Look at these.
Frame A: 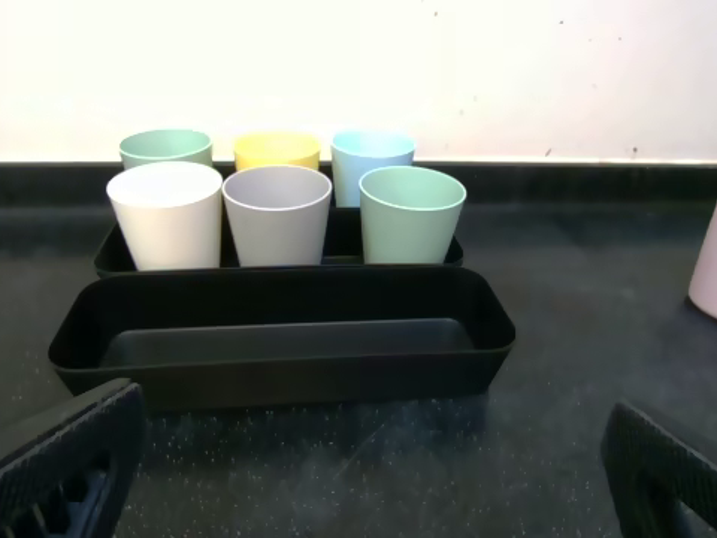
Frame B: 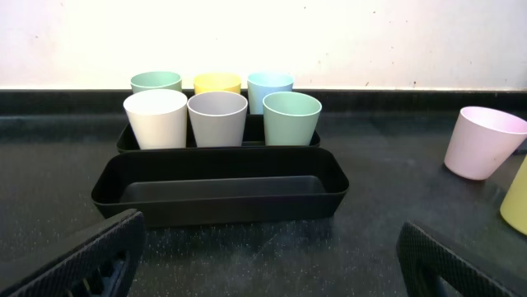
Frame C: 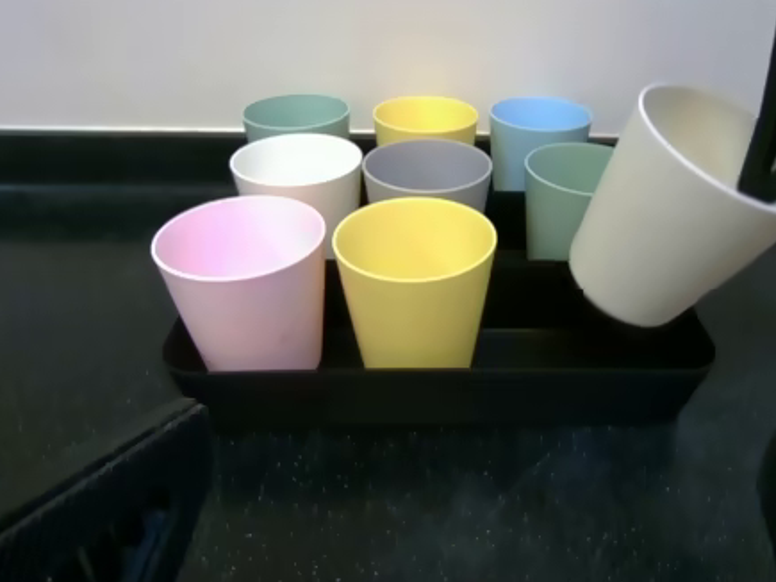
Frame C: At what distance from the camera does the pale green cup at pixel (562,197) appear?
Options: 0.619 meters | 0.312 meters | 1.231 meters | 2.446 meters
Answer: 0.312 meters
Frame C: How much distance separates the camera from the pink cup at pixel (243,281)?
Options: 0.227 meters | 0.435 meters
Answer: 0.227 meters
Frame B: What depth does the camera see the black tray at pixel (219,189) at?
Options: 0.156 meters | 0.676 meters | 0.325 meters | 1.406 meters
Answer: 0.325 meters
